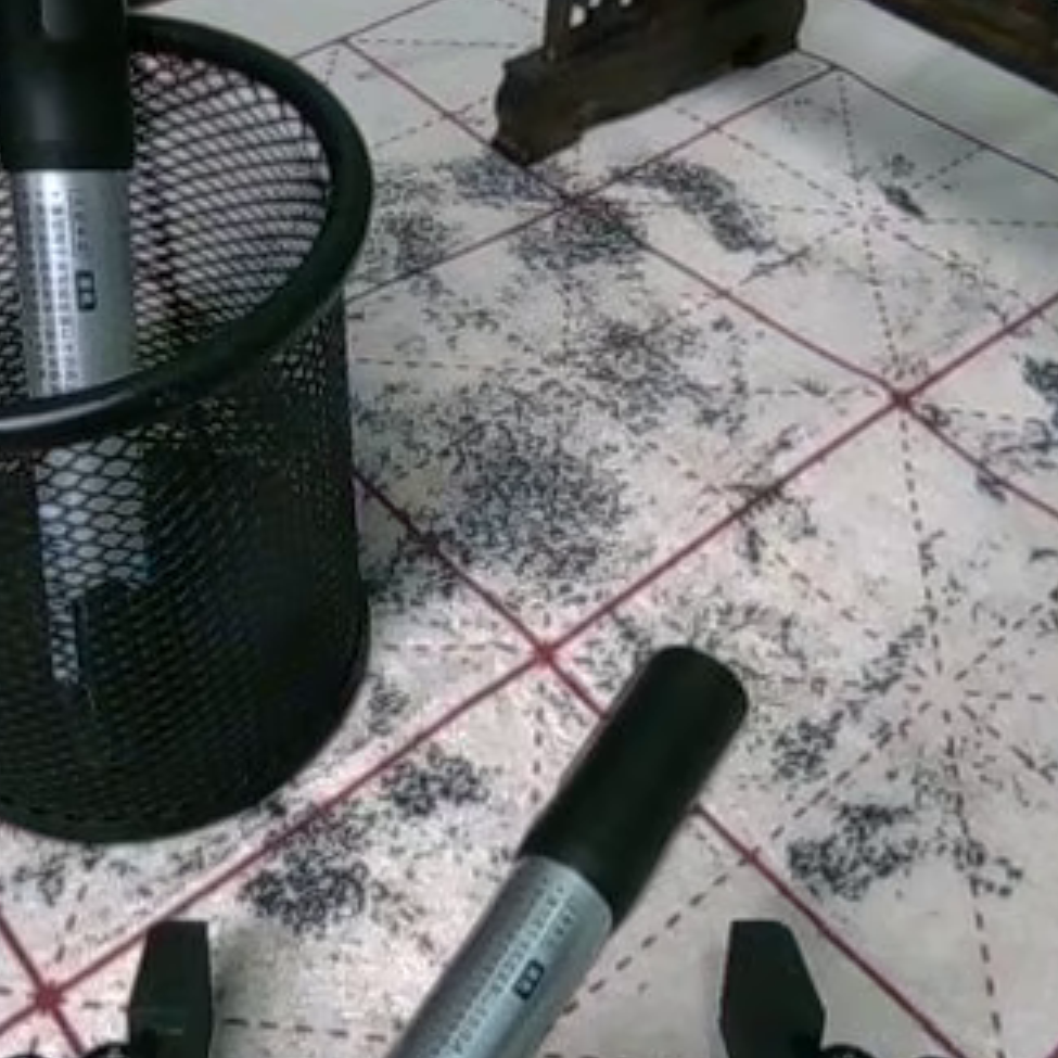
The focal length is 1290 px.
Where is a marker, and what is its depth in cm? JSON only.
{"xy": [594, 848], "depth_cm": 19.3}
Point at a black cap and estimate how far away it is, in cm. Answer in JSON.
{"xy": [629, 786], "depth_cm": 20.0}
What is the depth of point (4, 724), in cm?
18.6
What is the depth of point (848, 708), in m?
0.227
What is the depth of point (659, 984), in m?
0.196
